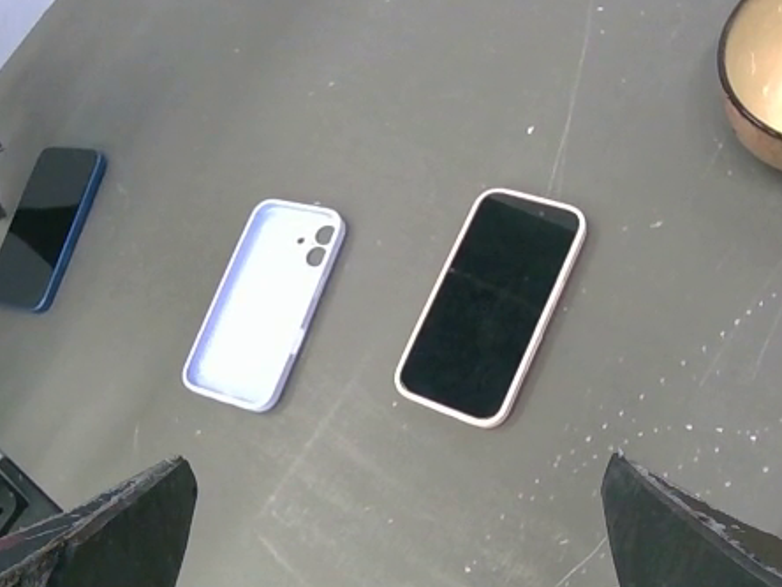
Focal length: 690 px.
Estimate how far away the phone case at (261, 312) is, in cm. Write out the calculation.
True size: about 15.6 cm
Opposite edges: (223, 402), (308, 205)
Apparent size = sqrt((308 - 223)^2 + (402 - 205)^2) = 215 px
Depth = focal length * true size / apparent size = 690 * 15.6 / 215 = 50.1 cm
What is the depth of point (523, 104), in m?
0.482
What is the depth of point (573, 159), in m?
0.458
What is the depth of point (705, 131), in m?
0.437
